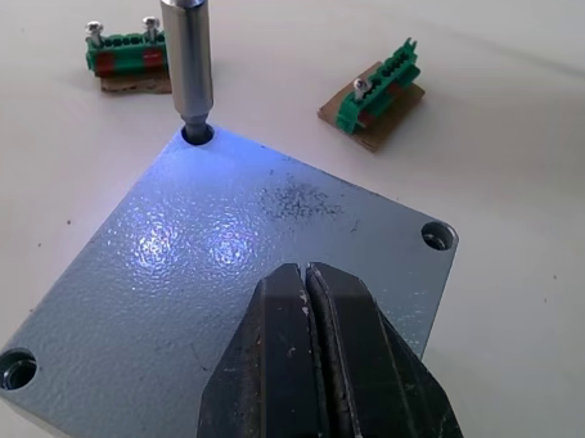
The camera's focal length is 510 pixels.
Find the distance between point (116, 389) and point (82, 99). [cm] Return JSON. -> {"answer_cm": 14}
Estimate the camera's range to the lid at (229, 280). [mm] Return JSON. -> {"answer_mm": 101}
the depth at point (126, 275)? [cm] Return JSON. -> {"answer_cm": 10}
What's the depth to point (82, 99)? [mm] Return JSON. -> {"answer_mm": 194}
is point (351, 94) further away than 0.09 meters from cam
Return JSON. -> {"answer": true}
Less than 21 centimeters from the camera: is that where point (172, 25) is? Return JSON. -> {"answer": true}
